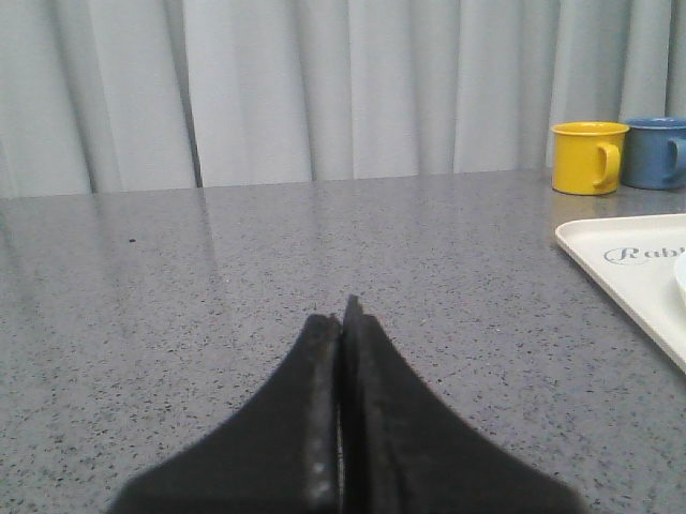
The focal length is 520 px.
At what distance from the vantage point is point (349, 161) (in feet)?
2.347

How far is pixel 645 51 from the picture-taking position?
646mm

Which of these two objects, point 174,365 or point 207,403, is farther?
point 174,365

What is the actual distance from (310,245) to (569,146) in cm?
30.1

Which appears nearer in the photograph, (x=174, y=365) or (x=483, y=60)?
(x=174, y=365)

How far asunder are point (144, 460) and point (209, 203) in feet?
1.463

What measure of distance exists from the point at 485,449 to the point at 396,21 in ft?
2.100

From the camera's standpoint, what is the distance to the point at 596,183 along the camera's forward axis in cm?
55.7

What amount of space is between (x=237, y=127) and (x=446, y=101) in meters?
0.274

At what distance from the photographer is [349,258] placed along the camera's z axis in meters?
0.448

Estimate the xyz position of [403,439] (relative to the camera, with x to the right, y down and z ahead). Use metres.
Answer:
(0.008, 0.027, 0.070)

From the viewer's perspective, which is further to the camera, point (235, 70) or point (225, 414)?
point (235, 70)

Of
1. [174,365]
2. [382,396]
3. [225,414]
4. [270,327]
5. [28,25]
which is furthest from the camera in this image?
[28,25]

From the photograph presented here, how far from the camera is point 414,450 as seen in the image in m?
0.067

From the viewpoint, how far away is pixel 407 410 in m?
0.078

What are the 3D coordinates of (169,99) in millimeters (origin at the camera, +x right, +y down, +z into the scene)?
(-223, -172, 677)

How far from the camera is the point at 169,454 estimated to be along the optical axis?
23.8cm

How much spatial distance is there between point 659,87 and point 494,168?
22.1cm

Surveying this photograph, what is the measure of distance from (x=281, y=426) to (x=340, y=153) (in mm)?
655

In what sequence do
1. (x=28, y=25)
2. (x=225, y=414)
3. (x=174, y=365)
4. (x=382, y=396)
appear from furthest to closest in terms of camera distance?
(x=28, y=25) → (x=174, y=365) → (x=225, y=414) → (x=382, y=396)

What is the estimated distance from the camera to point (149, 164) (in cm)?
70.8

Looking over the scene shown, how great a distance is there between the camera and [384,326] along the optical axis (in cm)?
33.3

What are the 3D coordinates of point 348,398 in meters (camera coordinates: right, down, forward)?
(0.001, 0.030, 0.097)
